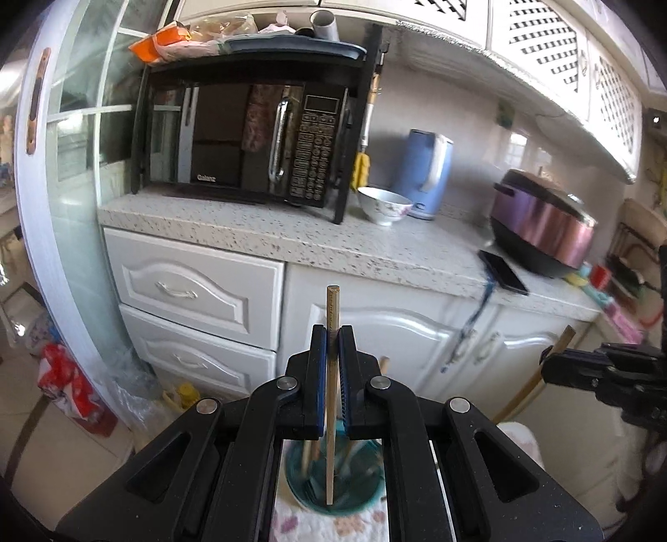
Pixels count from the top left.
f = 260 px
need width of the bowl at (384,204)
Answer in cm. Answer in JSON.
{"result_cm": 10.7}

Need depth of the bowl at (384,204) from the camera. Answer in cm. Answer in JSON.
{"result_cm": 49.9}

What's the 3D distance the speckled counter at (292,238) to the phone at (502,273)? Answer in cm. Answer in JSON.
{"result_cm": 41.9}

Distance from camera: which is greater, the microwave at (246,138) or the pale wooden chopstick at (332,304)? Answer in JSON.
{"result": "microwave"}

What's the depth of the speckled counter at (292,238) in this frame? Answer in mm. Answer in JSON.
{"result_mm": 408}

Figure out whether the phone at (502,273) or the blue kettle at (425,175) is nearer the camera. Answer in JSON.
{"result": "phone"}

